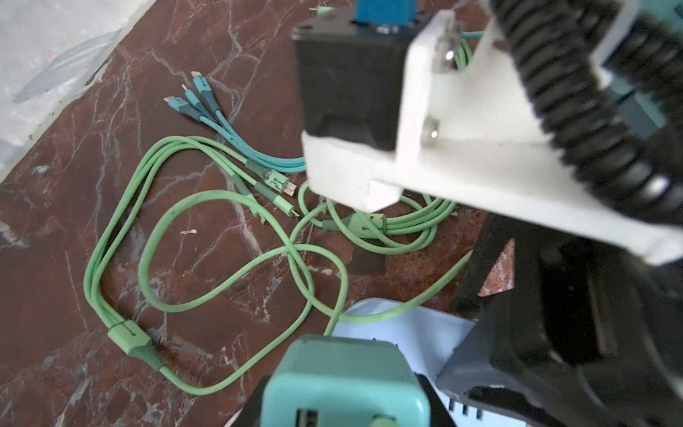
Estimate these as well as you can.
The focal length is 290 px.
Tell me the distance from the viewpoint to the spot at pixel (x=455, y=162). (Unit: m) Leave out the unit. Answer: 0.072
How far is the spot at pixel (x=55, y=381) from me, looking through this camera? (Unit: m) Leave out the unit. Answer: 0.196
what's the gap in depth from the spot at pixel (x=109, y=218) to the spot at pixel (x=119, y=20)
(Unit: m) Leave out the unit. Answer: 0.059
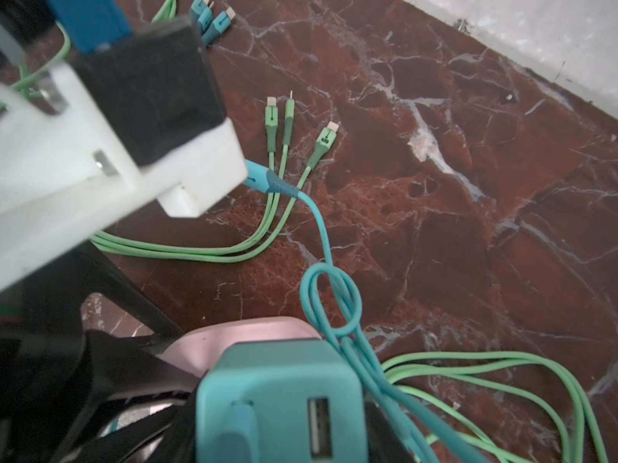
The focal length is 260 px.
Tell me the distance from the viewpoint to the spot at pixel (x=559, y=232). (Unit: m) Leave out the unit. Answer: 0.208
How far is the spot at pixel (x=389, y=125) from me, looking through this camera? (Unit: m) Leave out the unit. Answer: 0.208
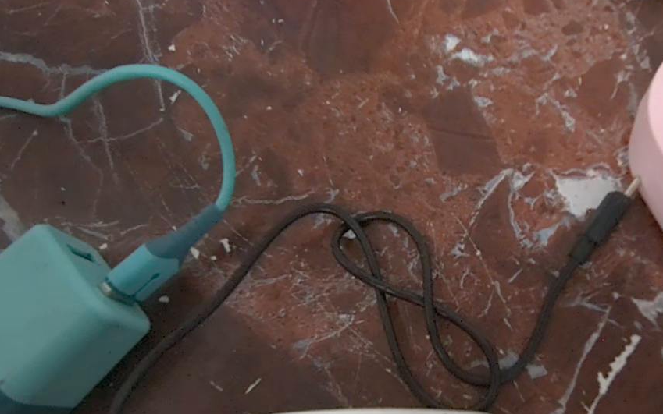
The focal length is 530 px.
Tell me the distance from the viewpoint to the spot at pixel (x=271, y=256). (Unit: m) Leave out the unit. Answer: 0.184
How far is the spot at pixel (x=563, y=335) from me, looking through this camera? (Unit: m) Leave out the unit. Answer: 0.144
